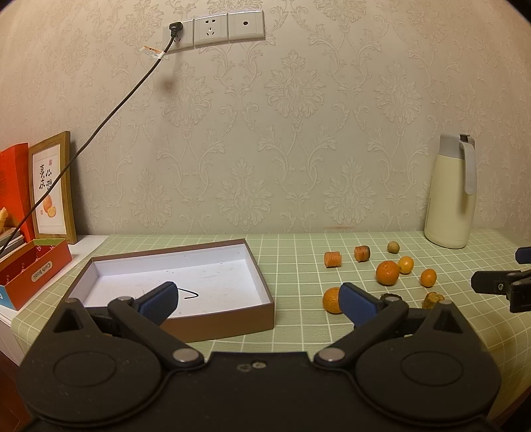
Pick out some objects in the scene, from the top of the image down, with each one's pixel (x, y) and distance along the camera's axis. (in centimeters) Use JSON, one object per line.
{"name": "white wall socket", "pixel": [247, 25], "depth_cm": 45.3}
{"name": "white wall socket", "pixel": [209, 30], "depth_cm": 46.0}
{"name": "white wall socket", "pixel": [184, 39], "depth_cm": 47.0}
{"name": "cream thermos jug", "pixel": [450, 210], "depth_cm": 44.9}
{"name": "small brown round fruit", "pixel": [393, 247], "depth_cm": 48.1}
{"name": "small brown round fruit", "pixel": [362, 253], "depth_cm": 45.5}
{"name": "small brown round fruit", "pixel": [330, 298], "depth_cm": 32.9}
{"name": "shallow cardboard box", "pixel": [234, 298], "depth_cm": 38.3}

